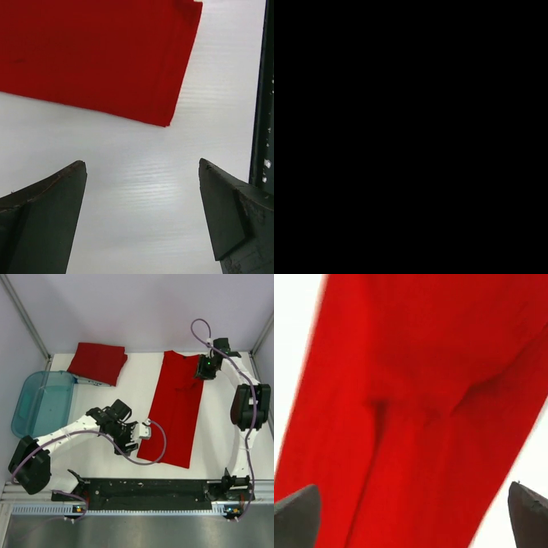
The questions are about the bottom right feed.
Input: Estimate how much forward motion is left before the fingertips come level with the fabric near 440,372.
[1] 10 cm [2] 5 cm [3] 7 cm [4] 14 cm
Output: [4]
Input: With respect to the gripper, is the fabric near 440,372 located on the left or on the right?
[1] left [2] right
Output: [2]
